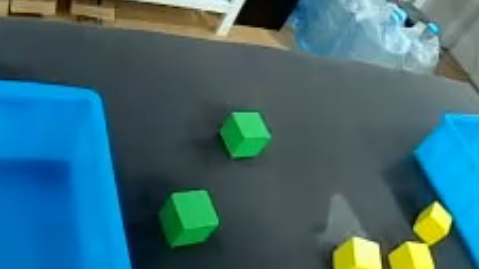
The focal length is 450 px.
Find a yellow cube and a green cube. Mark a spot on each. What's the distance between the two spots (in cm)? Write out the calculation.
Yellow cube: pixel (359, 255), depth ≈ 34.5 cm
Green cube: pixel (189, 219), depth ≈ 31.2 cm
Offset in the image plane ≈ 14.7 cm
Depth offset = 34.5 − 31.2 = 3.3 cm
Total distance = √(offset in the image plane² + depth offset²) = √(14.7² + 3.3²) = 15.1 cm
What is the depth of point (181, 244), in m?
0.323
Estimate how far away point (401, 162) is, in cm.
51.8
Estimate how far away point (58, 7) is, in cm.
161.2
